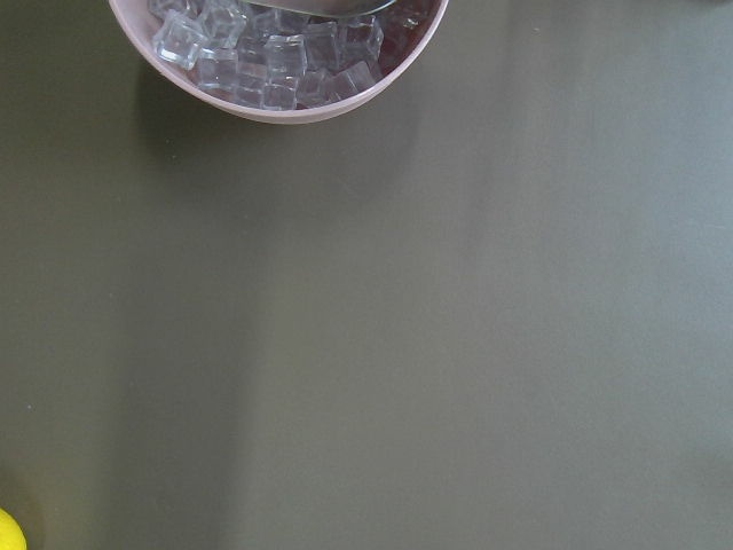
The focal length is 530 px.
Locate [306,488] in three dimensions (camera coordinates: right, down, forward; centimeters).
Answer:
(-4.4, 15.5, 38.1)

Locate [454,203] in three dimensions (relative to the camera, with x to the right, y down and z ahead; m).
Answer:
(0.064, -0.052, 0.395)

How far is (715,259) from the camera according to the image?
40.7 centimetres

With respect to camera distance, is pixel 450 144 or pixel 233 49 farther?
pixel 450 144

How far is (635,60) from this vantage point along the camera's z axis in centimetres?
40.8

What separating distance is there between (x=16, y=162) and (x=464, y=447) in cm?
38.2

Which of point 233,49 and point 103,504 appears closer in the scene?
point 233,49

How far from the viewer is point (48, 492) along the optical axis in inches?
14.55

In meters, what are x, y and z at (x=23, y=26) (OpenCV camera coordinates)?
(-0.248, -0.177, 0.378)

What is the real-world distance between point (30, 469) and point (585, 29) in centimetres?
52.0

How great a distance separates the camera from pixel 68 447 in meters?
0.371

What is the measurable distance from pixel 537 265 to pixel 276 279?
0.195m

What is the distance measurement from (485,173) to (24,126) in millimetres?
335

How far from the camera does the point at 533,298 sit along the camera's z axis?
0.397 meters

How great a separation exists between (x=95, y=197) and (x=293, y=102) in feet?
0.531

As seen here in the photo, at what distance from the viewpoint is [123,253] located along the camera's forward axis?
1.241 feet

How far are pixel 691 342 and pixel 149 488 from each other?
0.415 meters

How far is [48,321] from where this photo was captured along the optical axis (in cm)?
37.3

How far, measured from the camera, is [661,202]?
40.6 centimetres

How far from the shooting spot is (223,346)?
381 mm
